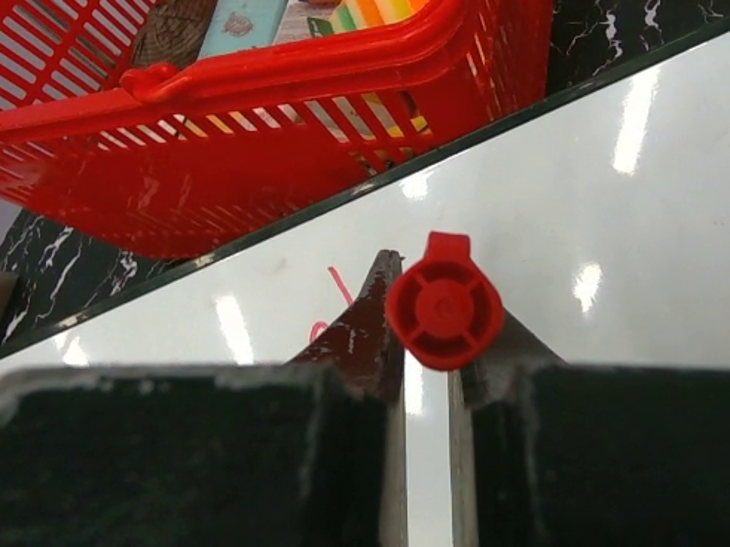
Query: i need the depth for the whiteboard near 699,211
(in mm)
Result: 197 mm
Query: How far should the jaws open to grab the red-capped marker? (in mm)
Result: 14 mm
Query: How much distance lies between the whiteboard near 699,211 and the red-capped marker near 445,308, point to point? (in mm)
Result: 148 mm
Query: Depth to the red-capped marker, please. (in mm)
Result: 78 mm
